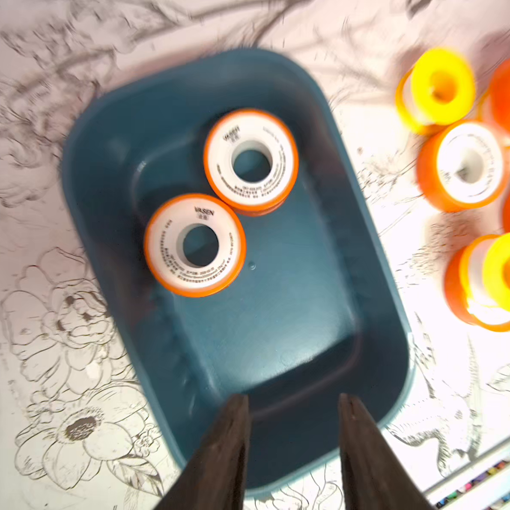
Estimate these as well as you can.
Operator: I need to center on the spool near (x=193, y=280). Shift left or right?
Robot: left
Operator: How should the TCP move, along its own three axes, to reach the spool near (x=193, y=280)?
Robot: left 2.9 inches, down 1.0 inches, forward 4.5 inches
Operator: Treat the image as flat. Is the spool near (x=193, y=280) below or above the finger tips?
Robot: above
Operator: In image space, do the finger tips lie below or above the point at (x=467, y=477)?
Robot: above
